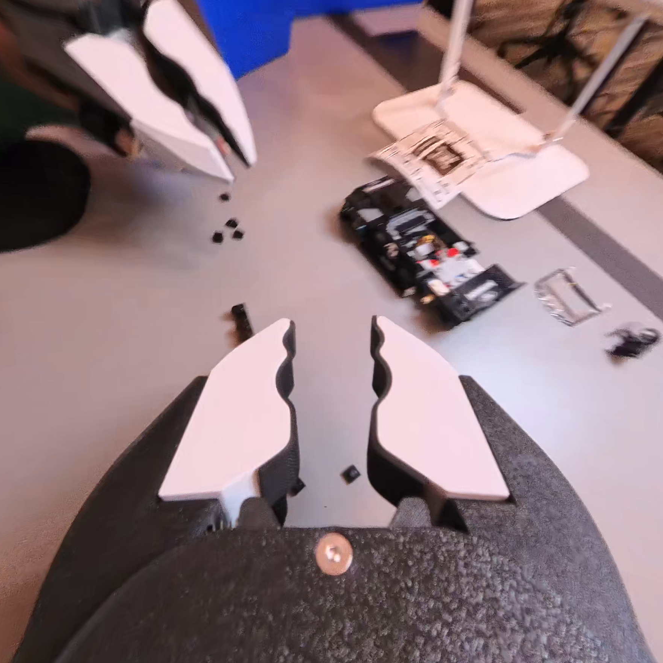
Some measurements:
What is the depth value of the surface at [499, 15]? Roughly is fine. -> 244cm from the camera.
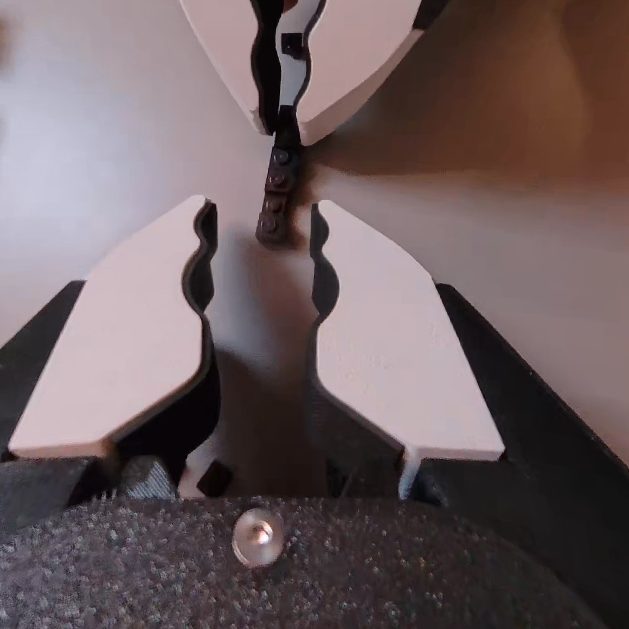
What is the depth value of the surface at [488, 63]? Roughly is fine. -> 16cm from the camera.
